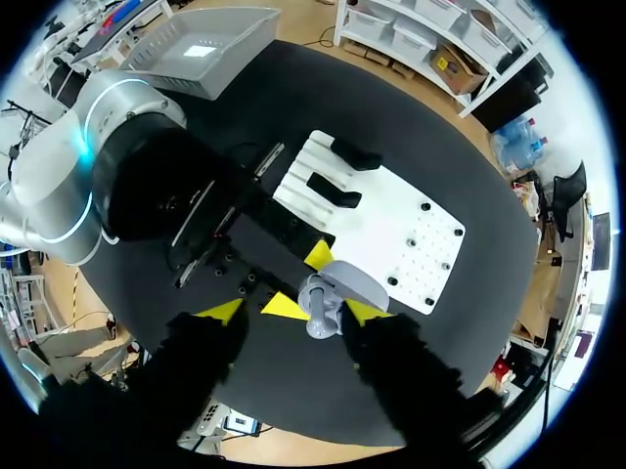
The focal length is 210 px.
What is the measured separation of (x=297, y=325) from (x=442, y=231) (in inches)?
10.24

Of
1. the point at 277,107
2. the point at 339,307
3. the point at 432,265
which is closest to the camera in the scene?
the point at 339,307

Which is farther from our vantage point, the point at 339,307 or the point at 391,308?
the point at 391,308

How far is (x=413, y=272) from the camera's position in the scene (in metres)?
0.264

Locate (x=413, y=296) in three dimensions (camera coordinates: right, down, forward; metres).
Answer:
(0.166, 0.102, 0.262)

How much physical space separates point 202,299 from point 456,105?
197.4 cm

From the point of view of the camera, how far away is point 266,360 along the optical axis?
0.262 meters

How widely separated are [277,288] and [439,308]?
29.4 cm

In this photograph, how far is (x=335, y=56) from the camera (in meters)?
1.121

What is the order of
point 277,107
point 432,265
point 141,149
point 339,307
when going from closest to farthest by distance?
1. point 141,149
2. point 339,307
3. point 432,265
4. point 277,107

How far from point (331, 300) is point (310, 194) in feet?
0.573

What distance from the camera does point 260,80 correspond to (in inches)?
11.53

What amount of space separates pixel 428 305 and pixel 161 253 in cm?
41.5

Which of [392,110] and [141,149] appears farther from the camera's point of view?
[392,110]

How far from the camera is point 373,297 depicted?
0.104m

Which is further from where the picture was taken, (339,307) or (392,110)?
(392,110)

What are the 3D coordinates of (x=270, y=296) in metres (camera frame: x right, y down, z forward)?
(-0.020, 0.045, 0.129)

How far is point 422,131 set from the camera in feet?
0.943

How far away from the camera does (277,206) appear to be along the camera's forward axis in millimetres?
132

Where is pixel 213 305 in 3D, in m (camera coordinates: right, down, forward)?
(-0.126, 0.112, 0.265)

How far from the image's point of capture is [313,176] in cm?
24.6

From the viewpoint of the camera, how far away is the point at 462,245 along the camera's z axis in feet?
0.896

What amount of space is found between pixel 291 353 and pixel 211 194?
25.2 cm
